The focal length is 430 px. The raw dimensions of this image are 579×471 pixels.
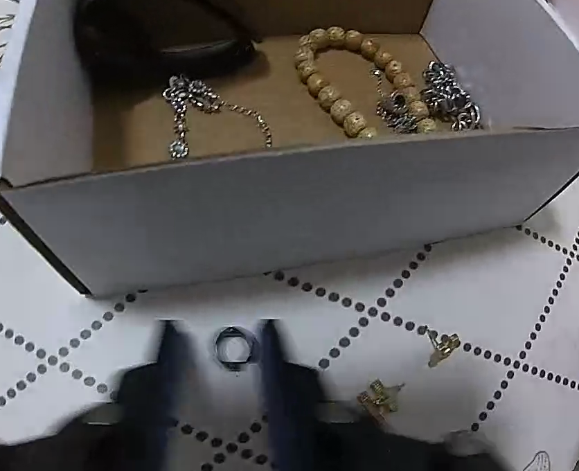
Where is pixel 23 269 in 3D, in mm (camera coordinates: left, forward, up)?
(92, 128, -13)

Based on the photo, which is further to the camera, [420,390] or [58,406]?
[420,390]

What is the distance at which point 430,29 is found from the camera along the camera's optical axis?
197mm

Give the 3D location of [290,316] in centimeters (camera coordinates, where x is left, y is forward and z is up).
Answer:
(-0.1, 13.7, -2.6)

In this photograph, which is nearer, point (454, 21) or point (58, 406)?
point (58, 406)

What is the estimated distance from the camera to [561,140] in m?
0.101

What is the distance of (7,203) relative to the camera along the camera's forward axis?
70 mm

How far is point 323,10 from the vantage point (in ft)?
0.594

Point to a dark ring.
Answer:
(232,348)

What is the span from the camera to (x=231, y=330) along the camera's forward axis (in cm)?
13.2

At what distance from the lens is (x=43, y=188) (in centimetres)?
6.9

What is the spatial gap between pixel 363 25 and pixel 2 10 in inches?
8.27

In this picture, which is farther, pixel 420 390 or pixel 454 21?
pixel 454 21

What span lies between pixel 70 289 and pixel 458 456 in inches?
4.89

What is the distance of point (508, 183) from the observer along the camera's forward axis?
0.393ft

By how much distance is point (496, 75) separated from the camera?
6.37 inches

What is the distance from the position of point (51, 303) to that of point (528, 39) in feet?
0.665

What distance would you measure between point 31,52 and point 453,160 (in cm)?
10.8
